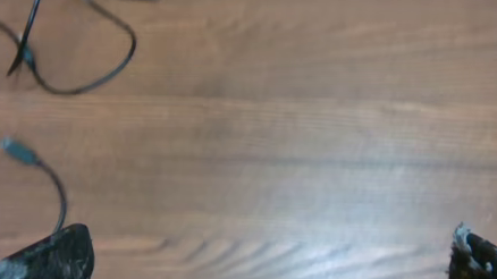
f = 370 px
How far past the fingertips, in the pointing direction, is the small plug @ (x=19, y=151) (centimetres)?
27.4cm.
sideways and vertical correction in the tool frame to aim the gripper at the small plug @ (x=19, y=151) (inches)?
11.2in left, 5.5in down.
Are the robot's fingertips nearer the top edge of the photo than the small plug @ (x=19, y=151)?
No.
